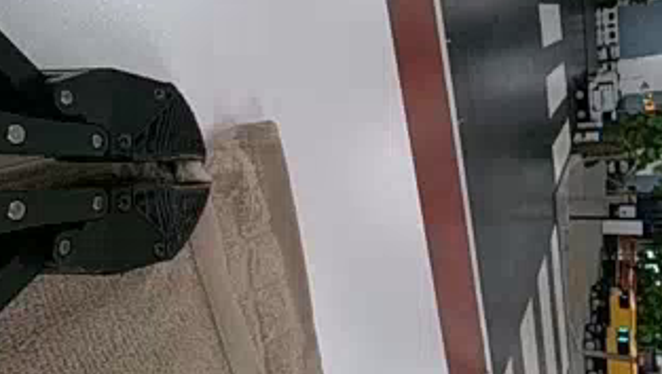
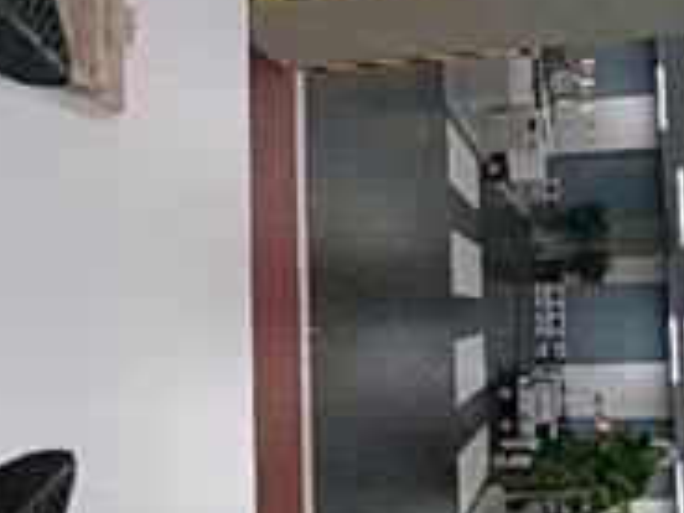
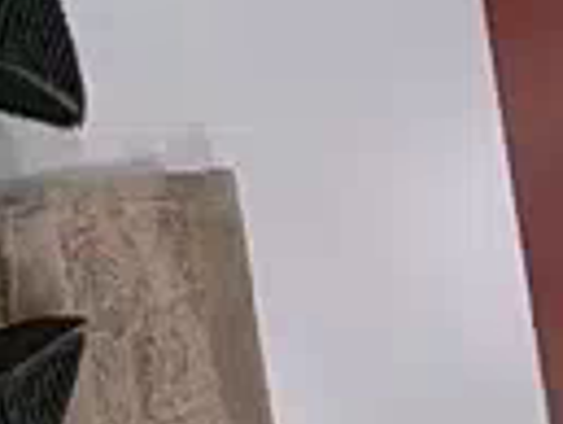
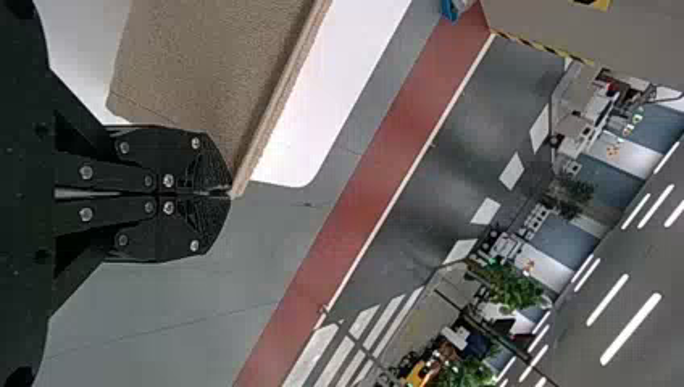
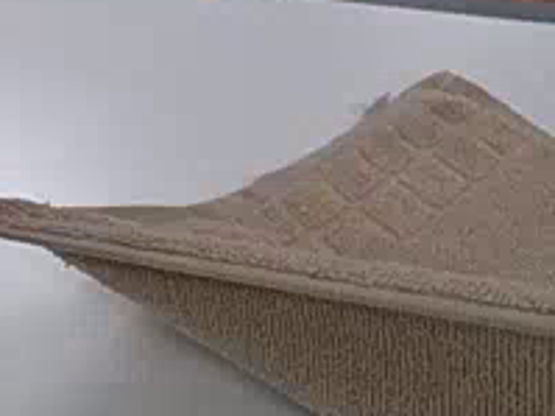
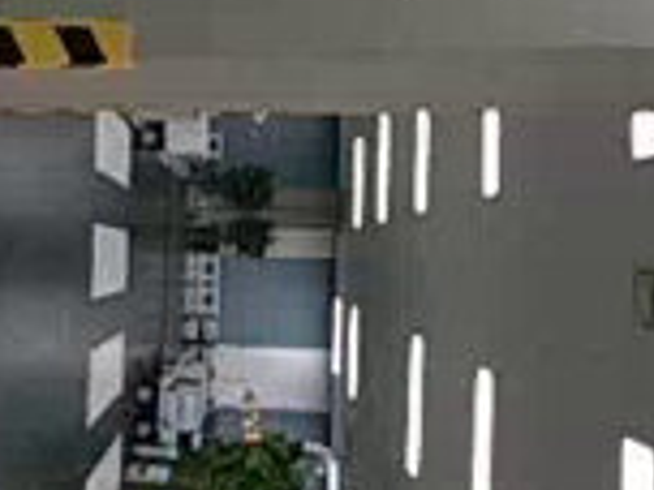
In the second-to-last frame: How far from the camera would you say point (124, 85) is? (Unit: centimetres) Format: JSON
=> {"answer_cm": 36}
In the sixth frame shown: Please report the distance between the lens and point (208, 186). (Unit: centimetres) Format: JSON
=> {"answer_cm": 1150}
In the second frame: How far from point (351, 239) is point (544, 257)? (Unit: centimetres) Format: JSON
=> {"answer_cm": 705}
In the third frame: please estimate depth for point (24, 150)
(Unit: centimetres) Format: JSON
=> {"answer_cm": 22}
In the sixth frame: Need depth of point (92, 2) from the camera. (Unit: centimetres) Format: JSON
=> {"answer_cm": 203}
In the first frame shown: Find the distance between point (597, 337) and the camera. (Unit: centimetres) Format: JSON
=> {"answer_cm": 750}
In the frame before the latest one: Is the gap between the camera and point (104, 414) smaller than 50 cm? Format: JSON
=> {"answer": true}
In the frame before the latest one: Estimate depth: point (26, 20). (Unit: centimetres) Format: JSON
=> {"answer_cm": 39}
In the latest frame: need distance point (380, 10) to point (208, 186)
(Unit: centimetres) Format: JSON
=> {"answer_cm": 955}
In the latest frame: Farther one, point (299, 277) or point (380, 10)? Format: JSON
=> {"answer": "point (299, 277)"}
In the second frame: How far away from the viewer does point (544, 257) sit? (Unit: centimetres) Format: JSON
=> {"answer_cm": 1044}
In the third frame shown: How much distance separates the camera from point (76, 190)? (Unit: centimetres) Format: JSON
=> {"answer_cm": 22}
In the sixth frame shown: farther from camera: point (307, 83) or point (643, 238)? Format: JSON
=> {"answer": "point (643, 238)"}
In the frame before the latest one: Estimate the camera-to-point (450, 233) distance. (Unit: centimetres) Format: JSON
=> {"answer_cm": 30}
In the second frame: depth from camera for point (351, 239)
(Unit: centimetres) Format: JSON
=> {"answer_cm": 389}
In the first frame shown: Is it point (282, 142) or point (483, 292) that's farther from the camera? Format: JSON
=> {"answer": "point (483, 292)"}
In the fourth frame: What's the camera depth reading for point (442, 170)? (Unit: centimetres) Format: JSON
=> {"answer_cm": 378}
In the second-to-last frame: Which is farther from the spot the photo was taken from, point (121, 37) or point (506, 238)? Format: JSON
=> {"answer": "point (121, 37)"}
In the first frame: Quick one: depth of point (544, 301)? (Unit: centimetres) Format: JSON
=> {"answer_cm": 518}
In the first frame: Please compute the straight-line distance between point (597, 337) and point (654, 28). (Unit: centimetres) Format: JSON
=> {"answer_cm": 845}
